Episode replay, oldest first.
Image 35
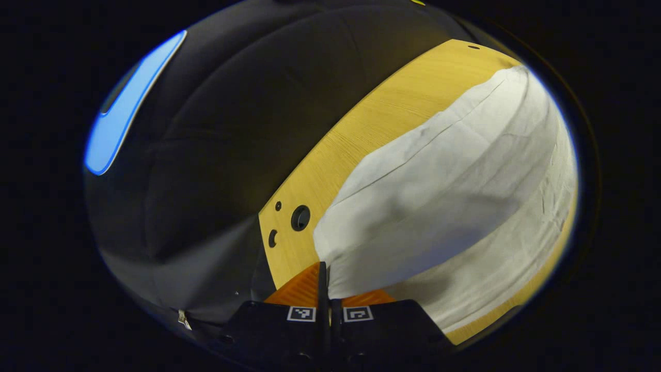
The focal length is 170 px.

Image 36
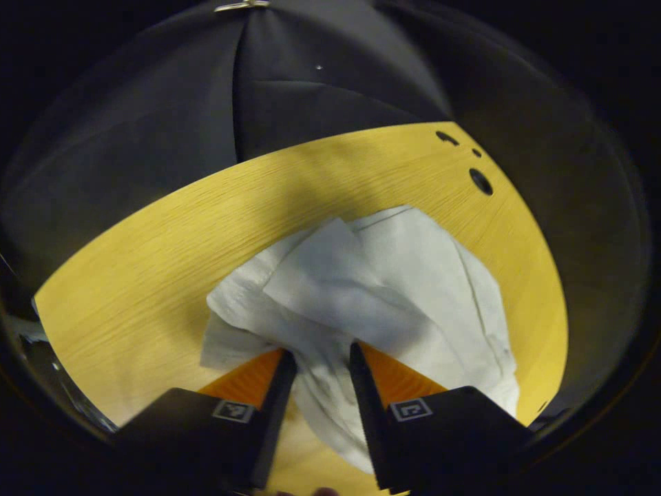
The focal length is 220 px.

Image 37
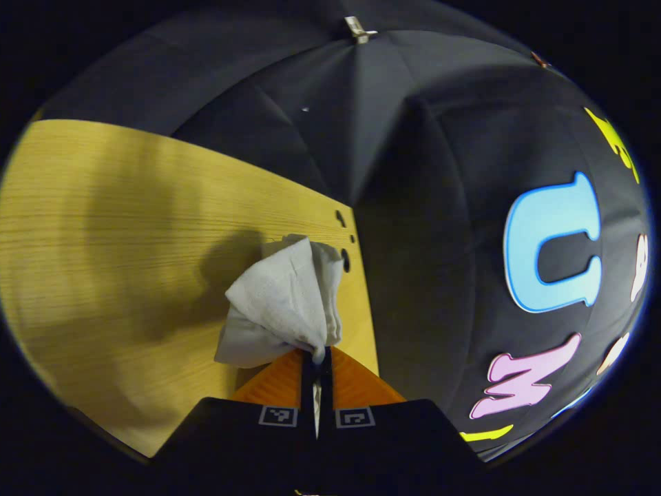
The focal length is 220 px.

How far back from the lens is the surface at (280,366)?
From the lens, the surface at (280,366) is about 3.8 inches away.

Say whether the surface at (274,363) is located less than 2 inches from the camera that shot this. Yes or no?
no

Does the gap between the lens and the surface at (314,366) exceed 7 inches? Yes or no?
no

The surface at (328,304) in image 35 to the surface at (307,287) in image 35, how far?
Between the surface at (328,304) in image 35 and the surface at (307,287) in image 35, the distance is 0.9 inches.

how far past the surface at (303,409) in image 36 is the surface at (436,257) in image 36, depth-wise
Along the optical axis, the surface at (436,257) in image 36 is offset behind the surface at (303,409) in image 36 by 3.0 inches.

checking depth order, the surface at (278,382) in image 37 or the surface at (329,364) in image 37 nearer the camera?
Depth-wise, of the surface at (278,382) in image 37 and the surface at (329,364) in image 37, the nearer is the surface at (278,382) in image 37.

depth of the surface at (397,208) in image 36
From the lens, the surface at (397,208) in image 36 is about 7.7 inches away.

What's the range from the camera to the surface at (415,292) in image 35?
From the look of it, the surface at (415,292) in image 35 is 3.5 inches from the camera.

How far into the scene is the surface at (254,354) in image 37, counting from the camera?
The distance between the lens and the surface at (254,354) in image 37 is 4.4 inches.

